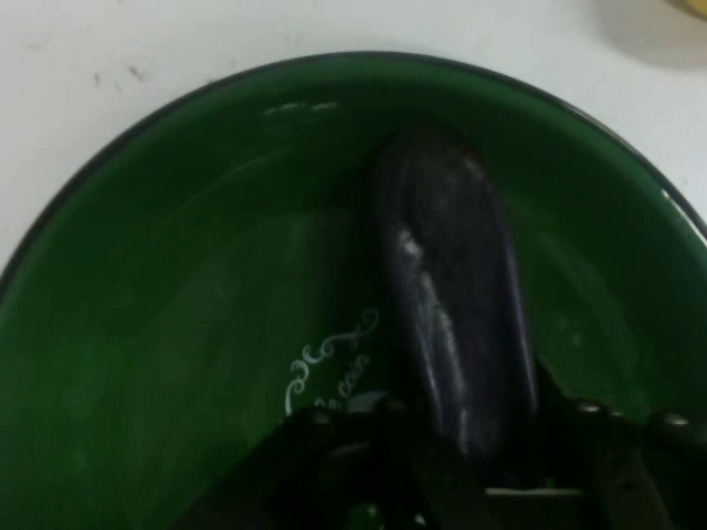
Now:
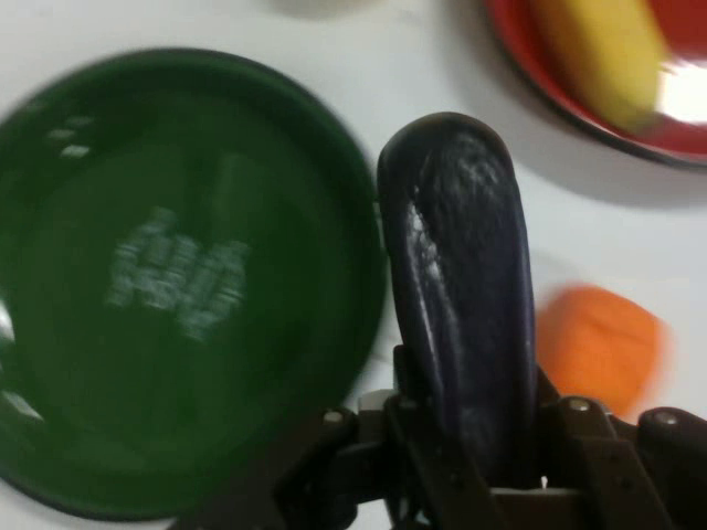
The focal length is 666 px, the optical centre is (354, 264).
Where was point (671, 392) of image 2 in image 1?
out of view
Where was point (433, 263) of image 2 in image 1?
moved
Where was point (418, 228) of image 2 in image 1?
moved
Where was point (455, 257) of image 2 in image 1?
moved
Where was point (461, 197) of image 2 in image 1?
moved
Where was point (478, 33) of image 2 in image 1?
out of view
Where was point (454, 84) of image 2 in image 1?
out of view
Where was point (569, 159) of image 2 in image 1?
out of view
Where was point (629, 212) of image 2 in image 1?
out of view
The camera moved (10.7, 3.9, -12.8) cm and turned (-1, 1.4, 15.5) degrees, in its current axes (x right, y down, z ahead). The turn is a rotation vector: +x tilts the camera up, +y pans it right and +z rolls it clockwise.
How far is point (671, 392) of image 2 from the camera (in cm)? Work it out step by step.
Same point in image 1: out of view, so can't triangulate
Estimated depth ≈ 33.1 cm
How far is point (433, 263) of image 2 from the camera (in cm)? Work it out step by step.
Same point in image 1: it moved, so can't triangulate
Estimated depth ≈ 14.7 cm
